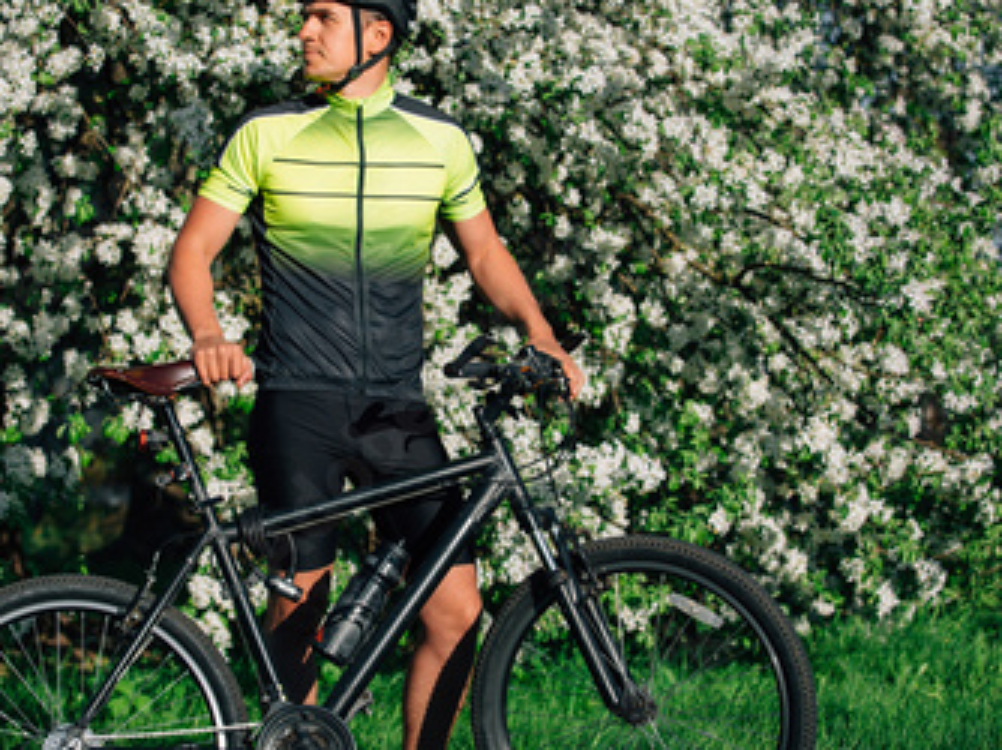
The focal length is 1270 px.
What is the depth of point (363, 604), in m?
3.207
